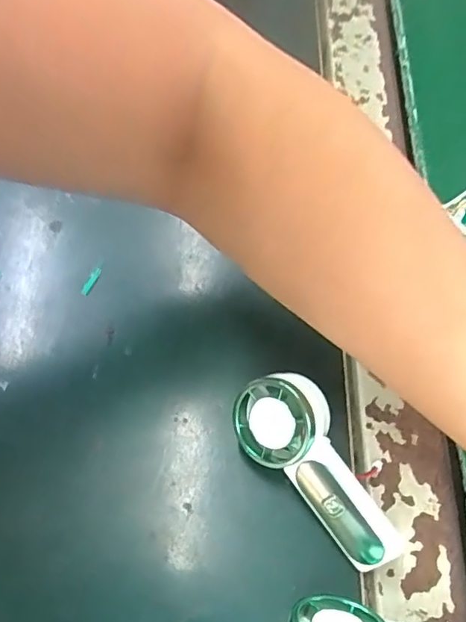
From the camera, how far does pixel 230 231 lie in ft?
0.714

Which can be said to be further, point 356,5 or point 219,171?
point 356,5

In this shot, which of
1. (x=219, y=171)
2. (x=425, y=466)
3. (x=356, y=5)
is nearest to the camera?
(x=219, y=171)

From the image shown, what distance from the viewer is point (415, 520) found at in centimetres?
22.5

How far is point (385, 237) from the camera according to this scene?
0.621 ft

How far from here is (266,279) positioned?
23.1 cm

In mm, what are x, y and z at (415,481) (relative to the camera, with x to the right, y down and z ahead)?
(84, 80, 235)

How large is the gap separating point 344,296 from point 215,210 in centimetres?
5.8

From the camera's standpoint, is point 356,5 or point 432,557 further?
point 356,5

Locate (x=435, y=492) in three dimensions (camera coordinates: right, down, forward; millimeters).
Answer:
(92, 84, 232)

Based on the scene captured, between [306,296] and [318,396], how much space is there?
43 mm

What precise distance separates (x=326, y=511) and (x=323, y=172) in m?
0.131

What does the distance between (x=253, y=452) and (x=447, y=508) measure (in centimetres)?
9.1

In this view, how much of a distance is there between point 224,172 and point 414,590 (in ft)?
0.601

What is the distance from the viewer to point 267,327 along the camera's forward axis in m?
0.285

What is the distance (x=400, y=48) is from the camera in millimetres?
416

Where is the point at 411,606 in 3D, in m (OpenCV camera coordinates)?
(0.076, 0.125, 0.204)

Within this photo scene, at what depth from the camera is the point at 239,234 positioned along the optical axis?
21.6 centimetres

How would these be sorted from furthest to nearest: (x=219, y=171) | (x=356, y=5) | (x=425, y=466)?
1. (x=356, y=5)
2. (x=425, y=466)
3. (x=219, y=171)

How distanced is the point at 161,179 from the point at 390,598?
0.192m

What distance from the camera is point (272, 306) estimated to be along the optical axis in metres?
0.282

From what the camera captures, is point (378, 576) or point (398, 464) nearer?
point (378, 576)

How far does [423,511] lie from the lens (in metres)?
0.227
